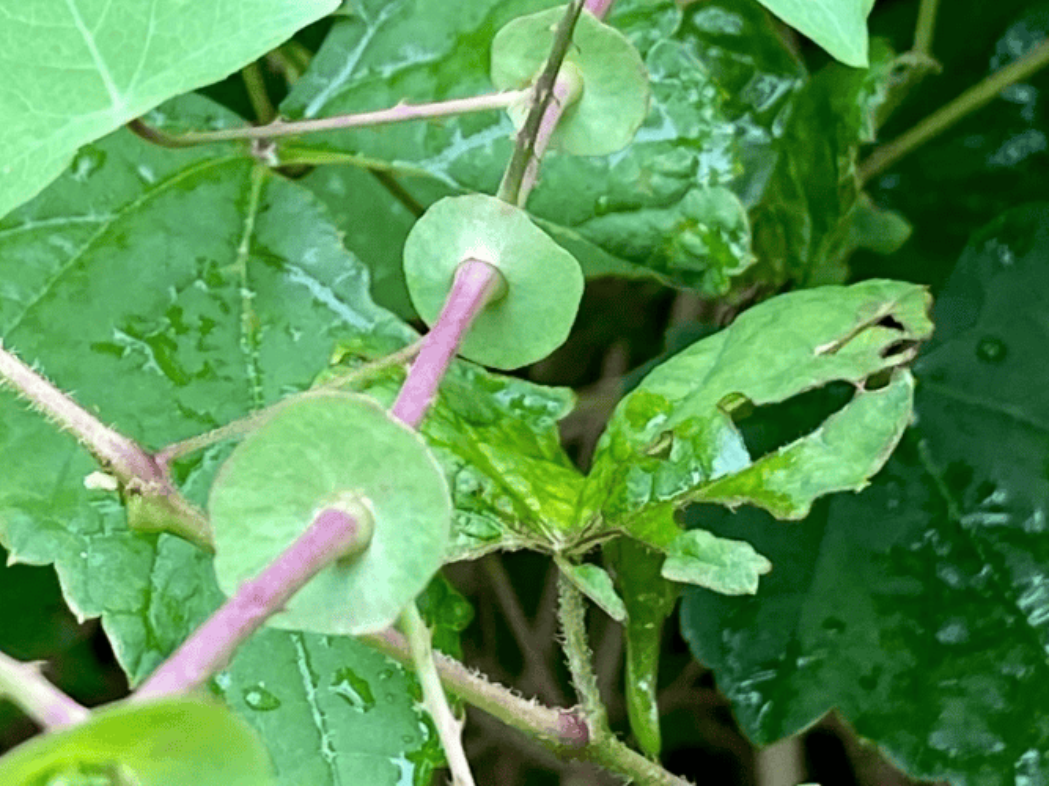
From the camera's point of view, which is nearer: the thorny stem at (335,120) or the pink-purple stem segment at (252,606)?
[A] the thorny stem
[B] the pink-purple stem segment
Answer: [B] the pink-purple stem segment
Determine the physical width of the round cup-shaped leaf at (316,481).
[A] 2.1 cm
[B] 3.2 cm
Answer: [A] 2.1 cm
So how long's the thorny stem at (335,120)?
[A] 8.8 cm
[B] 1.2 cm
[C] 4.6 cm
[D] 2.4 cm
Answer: [C] 4.6 cm
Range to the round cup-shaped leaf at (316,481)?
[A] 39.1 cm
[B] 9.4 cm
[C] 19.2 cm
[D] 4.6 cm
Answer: [C] 19.2 cm
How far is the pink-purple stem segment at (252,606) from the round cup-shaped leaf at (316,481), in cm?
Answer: 1.5 cm
